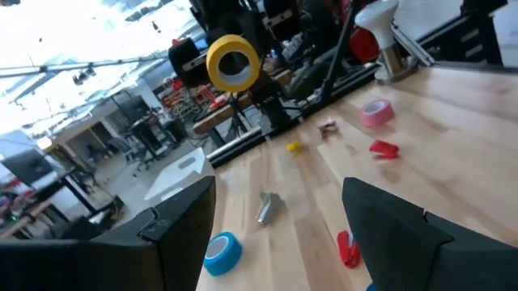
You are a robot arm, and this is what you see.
Does the yellow tape roll at <231, 44> span less than 140 mm in width?
=> Yes
Up or down in the image: which way must the yellow tape roll at <231, 44> move to reach the blue tape roll at <223, 249>?
=> Down
